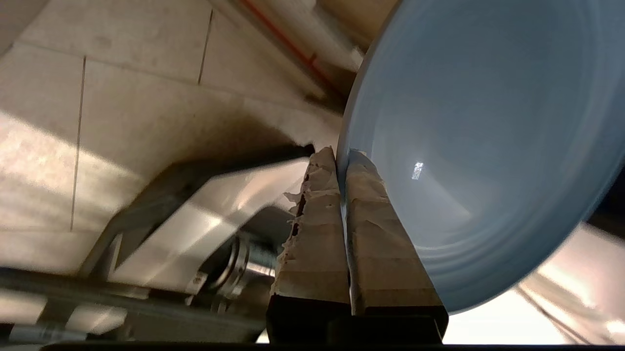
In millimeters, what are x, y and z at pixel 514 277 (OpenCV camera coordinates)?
(127, 60, 197)

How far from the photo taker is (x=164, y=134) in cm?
61.4

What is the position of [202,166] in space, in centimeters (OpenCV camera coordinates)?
(-16.6, -2.3, 47.5)

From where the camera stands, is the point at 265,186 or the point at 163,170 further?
the point at 163,170

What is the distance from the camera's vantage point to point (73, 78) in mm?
518

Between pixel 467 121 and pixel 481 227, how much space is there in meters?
0.073

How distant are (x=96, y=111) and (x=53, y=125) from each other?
6.9 centimetres

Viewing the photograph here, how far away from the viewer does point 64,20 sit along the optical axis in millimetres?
484

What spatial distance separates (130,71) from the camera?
0.549m

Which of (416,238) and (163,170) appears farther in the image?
(163,170)

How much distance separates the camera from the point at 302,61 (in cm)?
60.4

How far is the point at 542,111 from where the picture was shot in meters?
0.192

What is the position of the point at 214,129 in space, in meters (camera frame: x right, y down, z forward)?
(-0.205, -0.108, 0.653)

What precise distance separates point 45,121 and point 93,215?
19.1cm

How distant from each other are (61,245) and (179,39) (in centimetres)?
45.8

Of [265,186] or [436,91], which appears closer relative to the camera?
[436,91]

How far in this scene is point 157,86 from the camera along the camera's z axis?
577mm

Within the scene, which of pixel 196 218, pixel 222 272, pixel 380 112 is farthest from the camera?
pixel 222 272

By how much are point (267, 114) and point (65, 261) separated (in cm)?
50.2

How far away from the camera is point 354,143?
147 millimetres

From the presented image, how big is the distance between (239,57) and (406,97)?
542mm

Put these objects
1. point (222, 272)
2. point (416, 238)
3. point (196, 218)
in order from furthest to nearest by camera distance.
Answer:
point (222, 272) > point (196, 218) > point (416, 238)

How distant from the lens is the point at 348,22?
0.425 meters
